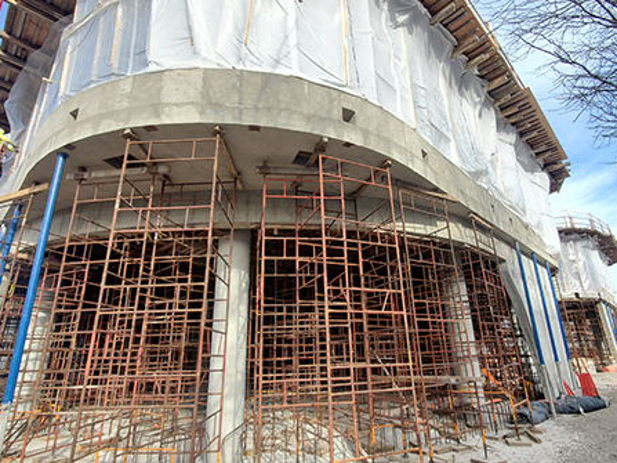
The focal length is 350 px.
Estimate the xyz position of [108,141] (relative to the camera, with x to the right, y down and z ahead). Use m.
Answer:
(-4.41, -1.97, 7.48)

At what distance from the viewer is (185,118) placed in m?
6.92

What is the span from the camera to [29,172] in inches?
348

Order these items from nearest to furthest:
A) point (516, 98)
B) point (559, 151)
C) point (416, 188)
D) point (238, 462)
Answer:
point (238, 462) → point (416, 188) → point (516, 98) → point (559, 151)

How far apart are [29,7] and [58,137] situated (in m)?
6.65

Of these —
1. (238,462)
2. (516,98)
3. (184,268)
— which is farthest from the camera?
(516,98)

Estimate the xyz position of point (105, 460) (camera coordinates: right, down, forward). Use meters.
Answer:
(-4.48, 5.04, 7.49)

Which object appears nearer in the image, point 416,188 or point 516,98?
point 416,188

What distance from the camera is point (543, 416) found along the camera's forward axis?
1161 cm

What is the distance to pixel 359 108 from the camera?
809 centimetres

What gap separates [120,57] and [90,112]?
4.74ft

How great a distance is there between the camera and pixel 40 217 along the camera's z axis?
1125cm

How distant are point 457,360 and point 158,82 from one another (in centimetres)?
1135

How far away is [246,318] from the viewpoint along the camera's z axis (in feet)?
28.8

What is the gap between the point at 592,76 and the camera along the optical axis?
186 inches

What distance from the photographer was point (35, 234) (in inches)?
445

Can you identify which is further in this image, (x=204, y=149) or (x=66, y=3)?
(x=66, y=3)

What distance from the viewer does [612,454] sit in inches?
297

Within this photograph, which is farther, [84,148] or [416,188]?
[416,188]

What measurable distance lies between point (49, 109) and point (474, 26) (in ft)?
44.2

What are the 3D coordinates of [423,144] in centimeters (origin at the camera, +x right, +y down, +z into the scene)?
(317, -242, 974)

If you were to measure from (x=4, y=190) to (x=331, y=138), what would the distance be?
36.6 feet

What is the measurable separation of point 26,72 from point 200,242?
32.5 feet
